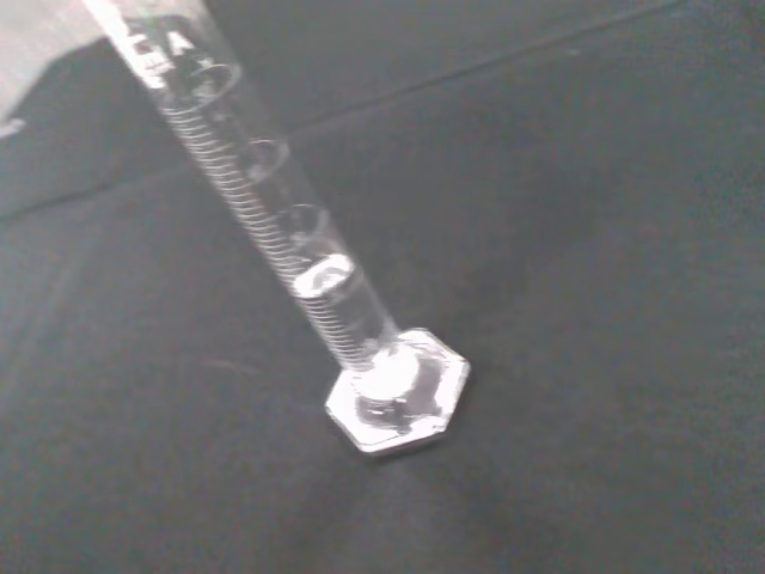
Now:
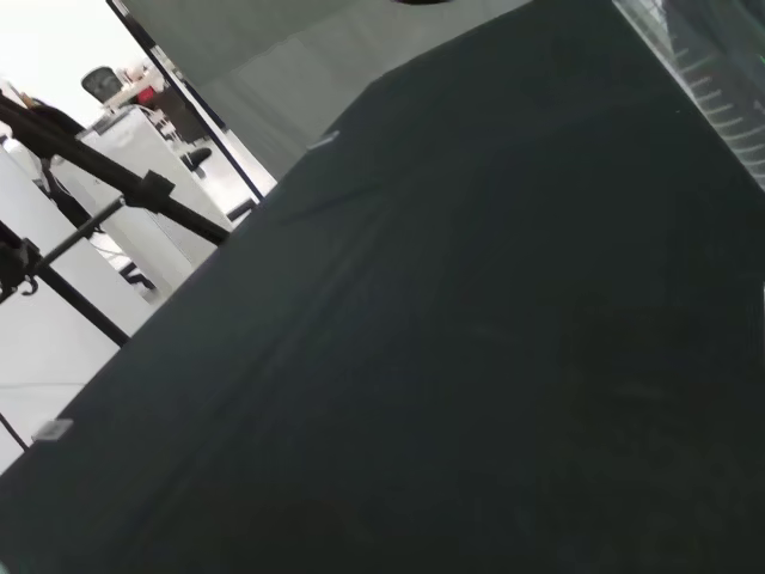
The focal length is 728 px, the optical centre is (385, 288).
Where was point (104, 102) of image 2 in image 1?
out of view
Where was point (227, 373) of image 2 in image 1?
out of view
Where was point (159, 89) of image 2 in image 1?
out of view
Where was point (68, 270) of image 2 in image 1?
out of view
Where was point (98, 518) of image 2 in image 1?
out of view
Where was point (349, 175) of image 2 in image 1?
[48, 179]
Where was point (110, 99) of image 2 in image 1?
out of view
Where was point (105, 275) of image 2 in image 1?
out of view
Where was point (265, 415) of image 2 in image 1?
out of view
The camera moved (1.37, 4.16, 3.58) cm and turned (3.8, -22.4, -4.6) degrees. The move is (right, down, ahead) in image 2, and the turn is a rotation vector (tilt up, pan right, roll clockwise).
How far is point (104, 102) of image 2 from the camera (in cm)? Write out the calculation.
Match in image 1: out of view, so can't triangulate
Depth ≈ 655.4 cm
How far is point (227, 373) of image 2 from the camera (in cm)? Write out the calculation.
Match in image 1: out of view, so can't triangulate
Depth ≈ 46.3 cm
